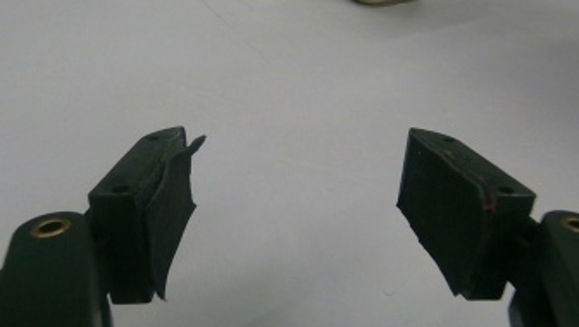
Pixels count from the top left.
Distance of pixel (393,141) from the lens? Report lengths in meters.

0.212

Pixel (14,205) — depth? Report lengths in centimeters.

15.1

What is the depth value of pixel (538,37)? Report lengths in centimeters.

33.7

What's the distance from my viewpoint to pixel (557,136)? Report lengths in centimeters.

23.6

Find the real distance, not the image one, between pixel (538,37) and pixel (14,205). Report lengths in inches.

15.8

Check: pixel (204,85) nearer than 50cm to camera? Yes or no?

yes

